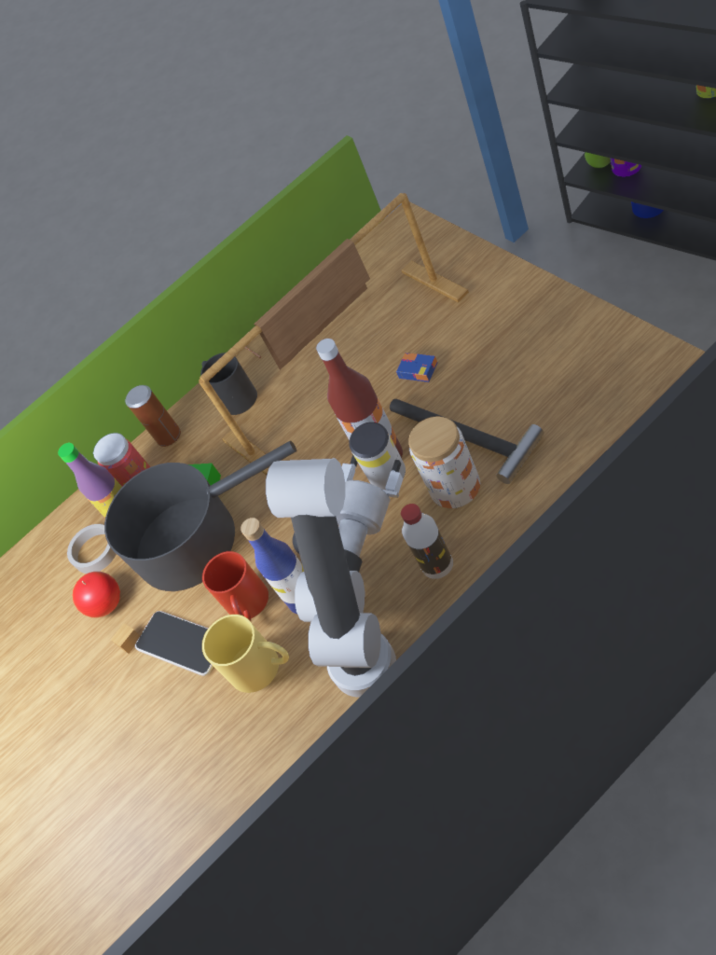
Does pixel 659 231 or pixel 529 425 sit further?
pixel 659 231

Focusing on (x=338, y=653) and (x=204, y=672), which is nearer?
(x=338, y=653)

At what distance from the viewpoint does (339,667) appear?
163.6 cm

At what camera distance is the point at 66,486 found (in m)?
2.250

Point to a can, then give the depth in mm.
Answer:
(375, 452), 1684 mm

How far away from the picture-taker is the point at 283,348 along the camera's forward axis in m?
1.887

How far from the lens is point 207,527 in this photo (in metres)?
1.800

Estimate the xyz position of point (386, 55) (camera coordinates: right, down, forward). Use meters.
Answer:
(0.107, -1.590, 4.006)

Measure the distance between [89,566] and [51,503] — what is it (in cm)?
36.9

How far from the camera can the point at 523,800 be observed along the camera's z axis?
194.9 centimetres

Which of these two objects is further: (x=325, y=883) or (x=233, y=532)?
(x=233, y=532)

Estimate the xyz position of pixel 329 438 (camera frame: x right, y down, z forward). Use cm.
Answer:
(-5.2, -7.1, 195.2)

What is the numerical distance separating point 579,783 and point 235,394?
1.018 metres

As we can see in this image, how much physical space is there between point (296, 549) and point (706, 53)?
164.8 centimetres

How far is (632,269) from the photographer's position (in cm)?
301.5

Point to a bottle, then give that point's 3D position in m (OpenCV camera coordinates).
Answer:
(274, 561), at (-0.128, 0.130, 1.636)

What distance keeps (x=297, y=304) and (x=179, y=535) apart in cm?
46.9

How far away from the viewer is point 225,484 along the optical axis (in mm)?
1810

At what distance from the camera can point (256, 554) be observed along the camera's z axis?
1635mm
